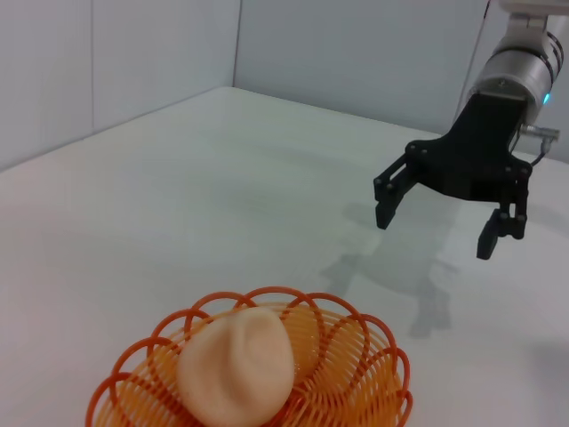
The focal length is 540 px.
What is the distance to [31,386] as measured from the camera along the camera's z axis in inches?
11.76

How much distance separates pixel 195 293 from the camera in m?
0.40

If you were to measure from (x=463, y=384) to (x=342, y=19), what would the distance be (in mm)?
652

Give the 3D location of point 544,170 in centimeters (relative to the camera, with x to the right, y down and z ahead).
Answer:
(37.9, -6.5, 78.0)

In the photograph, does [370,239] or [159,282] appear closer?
[159,282]

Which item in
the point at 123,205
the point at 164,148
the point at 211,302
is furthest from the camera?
the point at 164,148

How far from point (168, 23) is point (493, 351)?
552 millimetres

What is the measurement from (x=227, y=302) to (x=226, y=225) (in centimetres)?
11.7

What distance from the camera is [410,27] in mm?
831

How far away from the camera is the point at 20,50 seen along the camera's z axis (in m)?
0.49

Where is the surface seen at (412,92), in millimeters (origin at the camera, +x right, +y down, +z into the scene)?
(213, -196, 869)

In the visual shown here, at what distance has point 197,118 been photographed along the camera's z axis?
754 millimetres

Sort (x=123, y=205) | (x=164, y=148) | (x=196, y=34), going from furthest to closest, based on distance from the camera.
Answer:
(x=196, y=34) → (x=164, y=148) → (x=123, y=205)

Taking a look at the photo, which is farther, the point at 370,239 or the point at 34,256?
the point at 370,239

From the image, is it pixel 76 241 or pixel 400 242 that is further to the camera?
pixel 400 242

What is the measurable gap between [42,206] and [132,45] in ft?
0.86

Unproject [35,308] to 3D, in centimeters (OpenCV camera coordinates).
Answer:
(-15.8, 6.0, 35.6)

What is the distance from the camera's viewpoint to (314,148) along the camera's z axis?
0.72 m

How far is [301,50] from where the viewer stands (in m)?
0.89

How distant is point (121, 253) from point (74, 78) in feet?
0.80

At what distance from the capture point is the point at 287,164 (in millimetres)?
653

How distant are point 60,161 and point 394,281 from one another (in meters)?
0.36

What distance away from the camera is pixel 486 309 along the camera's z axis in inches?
17.15
